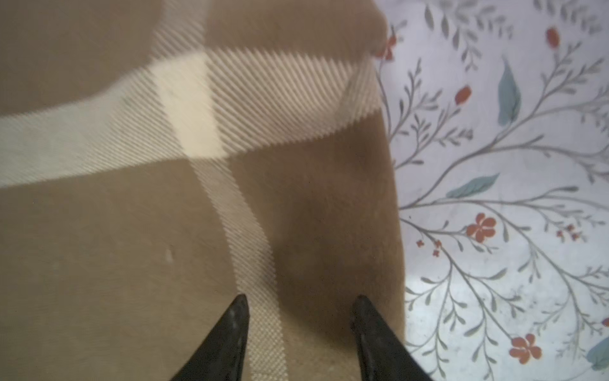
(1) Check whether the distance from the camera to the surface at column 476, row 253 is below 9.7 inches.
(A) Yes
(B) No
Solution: (A)
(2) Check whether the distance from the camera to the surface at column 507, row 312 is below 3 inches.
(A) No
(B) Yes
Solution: (A)
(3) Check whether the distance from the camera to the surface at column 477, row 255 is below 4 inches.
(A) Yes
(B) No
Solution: (B)
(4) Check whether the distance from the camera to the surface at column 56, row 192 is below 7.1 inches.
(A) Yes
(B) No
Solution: (A)
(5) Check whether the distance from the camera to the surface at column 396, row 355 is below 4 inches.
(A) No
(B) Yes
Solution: (B)
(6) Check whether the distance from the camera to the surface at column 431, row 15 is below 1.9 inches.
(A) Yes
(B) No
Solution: (B)
